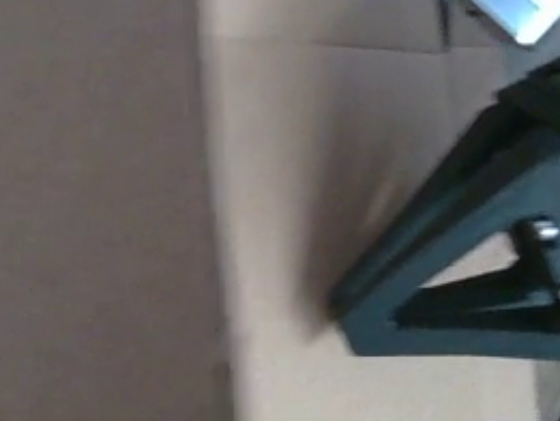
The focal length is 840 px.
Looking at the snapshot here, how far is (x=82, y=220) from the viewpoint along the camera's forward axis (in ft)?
0.242

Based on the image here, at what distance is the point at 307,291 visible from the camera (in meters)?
0.249

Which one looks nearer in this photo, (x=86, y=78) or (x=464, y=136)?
(x=86, y=78)

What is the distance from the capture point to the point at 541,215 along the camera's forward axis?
215 millimetres

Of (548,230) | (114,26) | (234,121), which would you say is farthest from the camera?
(234,121)

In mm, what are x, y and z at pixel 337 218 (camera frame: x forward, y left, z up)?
(259, -18, -3)

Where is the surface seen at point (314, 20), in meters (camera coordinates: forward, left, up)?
(0.259, -0.010, 0.057)

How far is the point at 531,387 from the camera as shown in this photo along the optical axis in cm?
31.5

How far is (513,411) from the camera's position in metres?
0.308

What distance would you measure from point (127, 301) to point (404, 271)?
0.539 ft

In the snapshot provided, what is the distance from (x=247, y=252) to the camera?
9.30 inches

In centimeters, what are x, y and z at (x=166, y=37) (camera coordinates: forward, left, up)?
(7.0, 0.9, 1.4)

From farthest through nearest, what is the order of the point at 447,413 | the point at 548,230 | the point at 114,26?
the point at 447,413
the point at 548,230
the point at 114,26

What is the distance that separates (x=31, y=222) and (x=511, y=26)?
0.158m

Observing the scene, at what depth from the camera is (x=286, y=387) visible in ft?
0.790

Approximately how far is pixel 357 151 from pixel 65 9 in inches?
7.80

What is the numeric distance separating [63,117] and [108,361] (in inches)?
0.86

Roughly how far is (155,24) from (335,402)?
197 millimetres

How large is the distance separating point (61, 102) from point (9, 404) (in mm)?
28

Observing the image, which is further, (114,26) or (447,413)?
(447,413)

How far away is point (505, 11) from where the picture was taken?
0.671 feet

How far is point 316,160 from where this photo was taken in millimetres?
256

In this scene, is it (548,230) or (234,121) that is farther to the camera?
(234,121)
